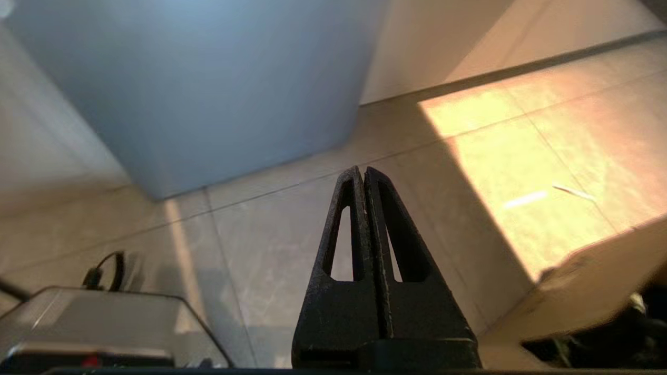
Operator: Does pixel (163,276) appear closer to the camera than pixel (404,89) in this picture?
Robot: Yes
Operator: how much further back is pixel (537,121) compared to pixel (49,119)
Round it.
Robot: 59 cm
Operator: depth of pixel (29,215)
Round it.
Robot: 94 cm
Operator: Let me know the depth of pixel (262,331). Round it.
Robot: 85 cm
